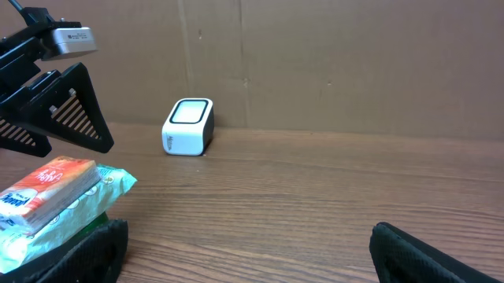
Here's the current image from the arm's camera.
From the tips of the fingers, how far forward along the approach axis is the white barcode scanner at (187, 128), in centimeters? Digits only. 40.2
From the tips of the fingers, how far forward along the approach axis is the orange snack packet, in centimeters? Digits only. 9.7
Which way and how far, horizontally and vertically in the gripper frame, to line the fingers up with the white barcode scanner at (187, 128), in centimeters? left: 12.6, down: 11.9
